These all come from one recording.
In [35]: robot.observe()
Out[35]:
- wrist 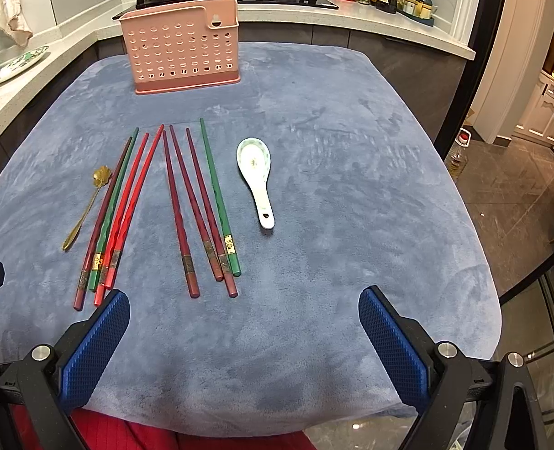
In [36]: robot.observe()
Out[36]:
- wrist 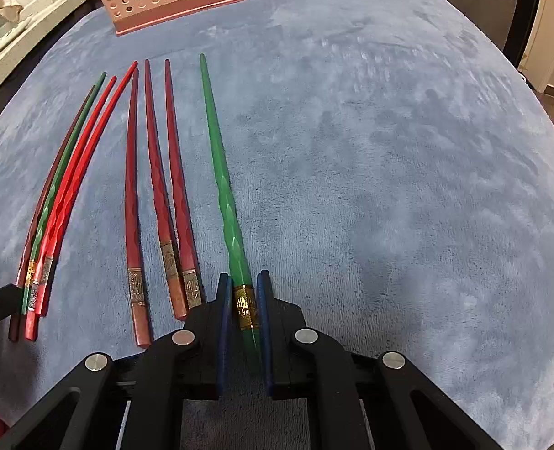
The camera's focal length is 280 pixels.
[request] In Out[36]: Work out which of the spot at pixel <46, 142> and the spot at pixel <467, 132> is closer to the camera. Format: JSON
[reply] {"value": "spot at pixel <467, 132>"}
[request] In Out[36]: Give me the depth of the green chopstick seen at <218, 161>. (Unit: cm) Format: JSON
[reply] {"value_cm": 15.5}
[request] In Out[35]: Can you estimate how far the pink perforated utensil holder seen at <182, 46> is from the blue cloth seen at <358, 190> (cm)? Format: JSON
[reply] {"value_cm": 33.5}
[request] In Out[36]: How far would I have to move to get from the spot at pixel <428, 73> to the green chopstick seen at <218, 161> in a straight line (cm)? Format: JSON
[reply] {"value_cm": 17.8}
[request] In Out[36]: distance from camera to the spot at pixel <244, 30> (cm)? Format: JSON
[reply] {"value_cm": 22.5}
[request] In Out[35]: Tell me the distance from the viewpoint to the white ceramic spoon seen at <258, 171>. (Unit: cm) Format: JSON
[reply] {"value_cm": 30.3}
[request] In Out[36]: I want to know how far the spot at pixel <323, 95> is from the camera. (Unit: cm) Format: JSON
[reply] {"value_cm": 17.3}
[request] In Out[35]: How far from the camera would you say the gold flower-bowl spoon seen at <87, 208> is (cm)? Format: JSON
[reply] {"value_cm": 26.9}
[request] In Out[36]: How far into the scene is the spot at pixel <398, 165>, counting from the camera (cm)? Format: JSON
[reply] {"value_cm": 14.5}
